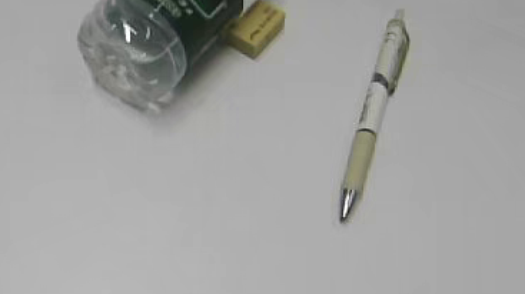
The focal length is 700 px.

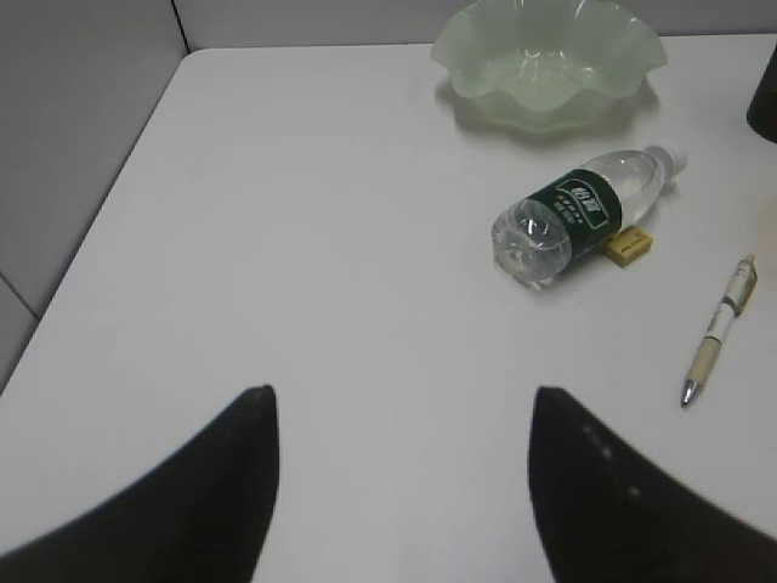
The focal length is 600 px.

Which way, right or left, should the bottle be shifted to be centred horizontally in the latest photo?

left

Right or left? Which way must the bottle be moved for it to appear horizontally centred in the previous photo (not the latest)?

right

